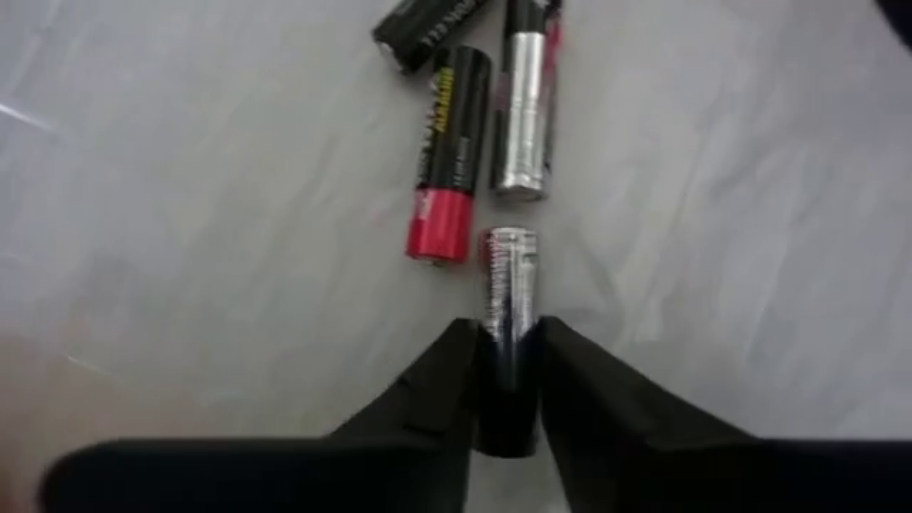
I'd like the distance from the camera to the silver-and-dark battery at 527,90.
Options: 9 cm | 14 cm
9 cm

